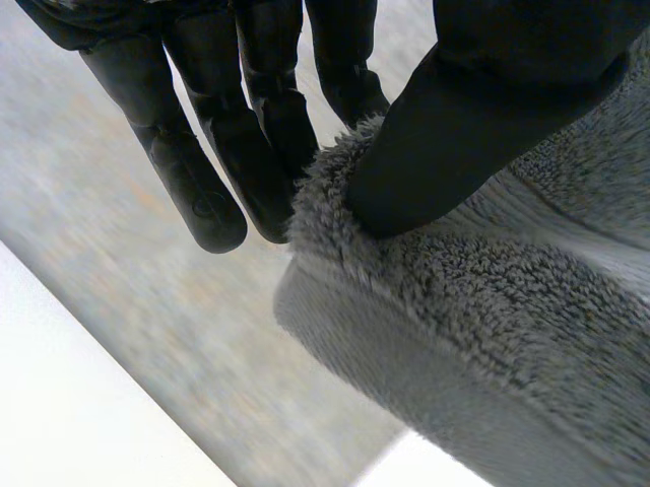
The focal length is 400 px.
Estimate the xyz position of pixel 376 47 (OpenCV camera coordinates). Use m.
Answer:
(0.090, -0.356, 0.706)

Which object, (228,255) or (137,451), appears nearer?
(137,451)

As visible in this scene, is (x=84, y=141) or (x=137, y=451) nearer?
(x=137, y=451)

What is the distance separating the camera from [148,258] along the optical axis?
67.1 centimetres

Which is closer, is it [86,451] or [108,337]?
[86,451]

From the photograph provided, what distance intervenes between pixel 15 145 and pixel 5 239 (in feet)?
0.53

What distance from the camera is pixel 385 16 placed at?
0.71 metres

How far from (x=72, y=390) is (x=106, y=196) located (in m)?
0.31

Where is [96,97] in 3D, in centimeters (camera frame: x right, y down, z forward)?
(-39.5, -25.8, 68.2)

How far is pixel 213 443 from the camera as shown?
25.82 inches

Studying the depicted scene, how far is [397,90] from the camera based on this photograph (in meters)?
0.70

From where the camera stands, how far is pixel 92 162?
0.68 metres

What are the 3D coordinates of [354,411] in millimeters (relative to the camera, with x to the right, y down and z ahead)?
(49, 277, 668)

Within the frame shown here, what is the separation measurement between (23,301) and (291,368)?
1.455 ft

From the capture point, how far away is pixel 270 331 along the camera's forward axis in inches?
26.40

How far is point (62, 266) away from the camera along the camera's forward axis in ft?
2.18

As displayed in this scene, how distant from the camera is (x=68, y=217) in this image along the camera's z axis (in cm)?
67.0

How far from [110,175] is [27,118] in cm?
17.3

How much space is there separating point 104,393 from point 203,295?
0.677ft

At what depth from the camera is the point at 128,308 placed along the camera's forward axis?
26.16 inches

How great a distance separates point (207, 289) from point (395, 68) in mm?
507
